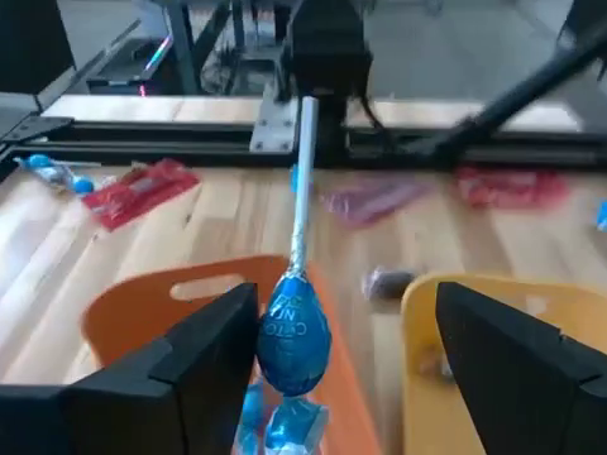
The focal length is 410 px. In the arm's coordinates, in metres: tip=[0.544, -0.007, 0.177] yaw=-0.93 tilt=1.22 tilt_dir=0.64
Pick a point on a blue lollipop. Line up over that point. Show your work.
Blue lollipop: at (290, 331)
Spot straight below the gripper: below the image
Gap right in the image ≈ -0.016 m
Gap up in the image ≈ -0.013 m (measured parallel to the ground, though from here the point appears above the landing spot)
Image right, in the arm's axes = (cos(yaw), sin(yaw)) = (cos(-0.93), sin(-0.93)) = (0.598, -0.802)
Image up, in the arm's axes = (-sin(yaw), cos(yaw)) = (0.802, 0.598)
Move = gap right * image right + gap up * image up = -0.016 * (0.598, -0.802) + (-0.013) * (0.802, 0.598) = (-0.020, 0.005) m
Goal = tip + move = (0.544, -0.007) + (-0.020, 0.005) = (0.524, -0.002) m
Length of the move = sqrt((-0.020)^2 + 0.005^2) = 0.021 m
Lined up before the move (within 0.02 m)? 0.021 >= 0.02, so no
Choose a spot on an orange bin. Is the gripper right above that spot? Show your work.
Orange bin: at (149, 315)
Spot straight below the gripper: below the image
Gap right in the image ≈ -0.122 m
Gap up in the image ≈ 0.097 m
Image right, in the arm's axes = (cos(yaw), sin(yaw)) = (cos(-0.93), sin(-0.93)) = (0.598, -0.802)
Image up, in the arm's axes = (-sin(yaw), cos(yaw)) = (0.802, 0.598)
Move = gap right * image right + gap up * image up = -0.122 * (0.598, -0.802) + 0.097 * (0.802, 0.598) = (0.005, 0.156) m
Goal = tip + move = (0.544, -0.007) + (0.005, 0.156) = (0.549, 0.149) m
Length of the move = sqrt(0.005^2 + 0.156^2) = 0.156 m
Lined up (within 0.02 m)? 0.156 >= 0.02, so no
